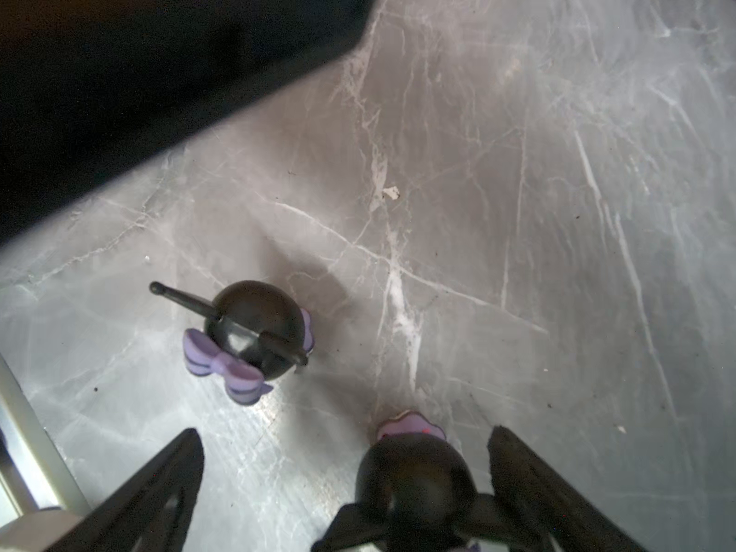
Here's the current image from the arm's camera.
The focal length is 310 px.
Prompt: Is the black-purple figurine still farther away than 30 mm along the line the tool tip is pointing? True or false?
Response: False

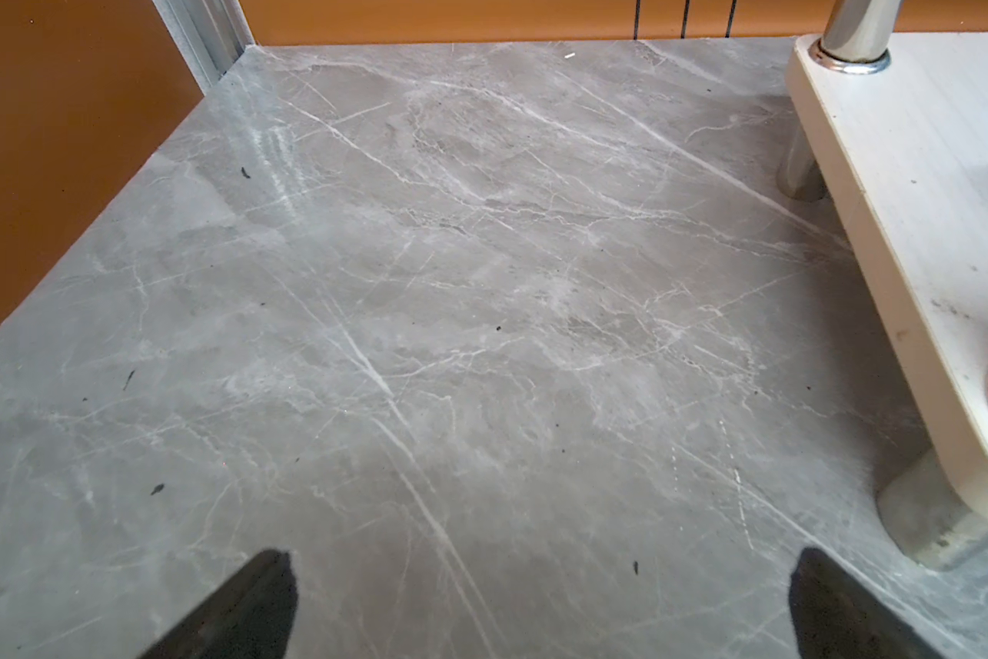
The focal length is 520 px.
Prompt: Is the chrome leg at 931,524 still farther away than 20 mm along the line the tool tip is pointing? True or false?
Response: True

